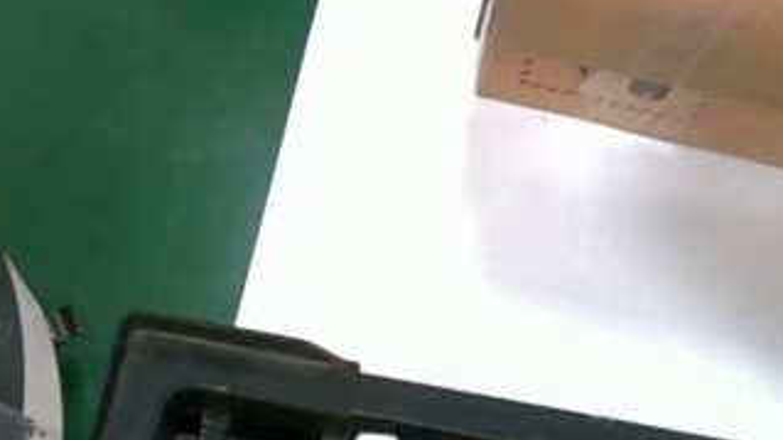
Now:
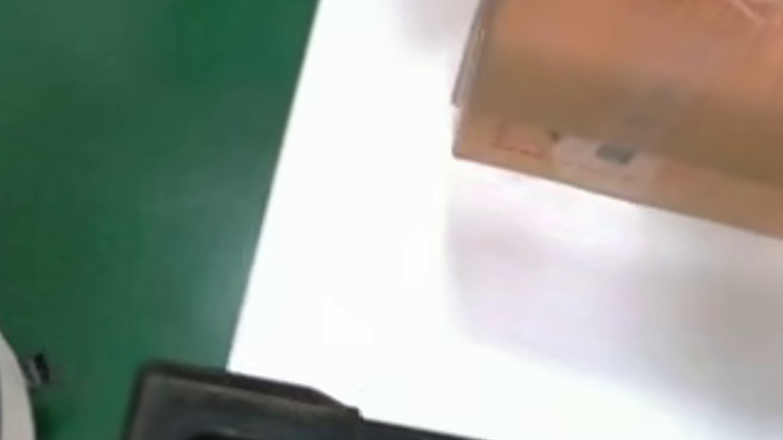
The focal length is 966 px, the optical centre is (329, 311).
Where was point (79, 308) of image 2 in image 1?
[107, 261]
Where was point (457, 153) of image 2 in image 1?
[481, 91]
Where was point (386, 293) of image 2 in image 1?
[403, 241]
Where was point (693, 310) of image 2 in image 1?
[732, 258]
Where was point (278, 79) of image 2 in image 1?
[308, 25]
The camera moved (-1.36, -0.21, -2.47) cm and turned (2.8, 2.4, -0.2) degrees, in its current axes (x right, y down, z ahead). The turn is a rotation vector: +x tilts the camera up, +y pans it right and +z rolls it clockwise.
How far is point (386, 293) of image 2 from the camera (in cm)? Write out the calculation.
Match in image 1: (403, 241)
Lens distortion: small
With the camera's turn undone = (403, 241) rotated by (-2.8, -2.4, 0.2) degrees = (362, 289)
Parallax in x = 362 - 386 = -24 px
Pixels from centre = 362 - 329 = 33 px
Depth = (focal length * move right - pixels from centre * move ahead) / parallax = (966 * (-1.36) - 33 * (-2.47)) / (-24) = (-1313.76 - (-81.51)) / (-24) = -1232.25 / (-24) = 51.3 cm
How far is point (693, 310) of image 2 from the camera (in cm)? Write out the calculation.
Match in image 1: (732, 258)
Lens distortion: small
With the camera's turn undone = (732, 258) rotated by (-2.8, -2.4, 0.2) degrees = (685, 307)
Parallax in x = 685 - 693 = -8 px, too small to triangulate
Estimated depth: about 52.3 cm
